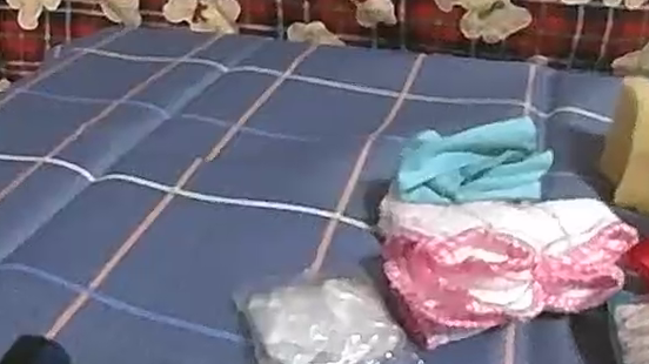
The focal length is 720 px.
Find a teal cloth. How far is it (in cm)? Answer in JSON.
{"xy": [472, 157], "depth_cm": 32.8}
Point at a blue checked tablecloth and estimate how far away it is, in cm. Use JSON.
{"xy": [14, 276], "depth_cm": 29.1}
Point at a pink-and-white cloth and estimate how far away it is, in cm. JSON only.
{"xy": [502, 270], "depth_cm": 26.2}
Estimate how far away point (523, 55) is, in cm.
57.4
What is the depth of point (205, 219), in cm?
34.9
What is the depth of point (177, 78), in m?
0.511
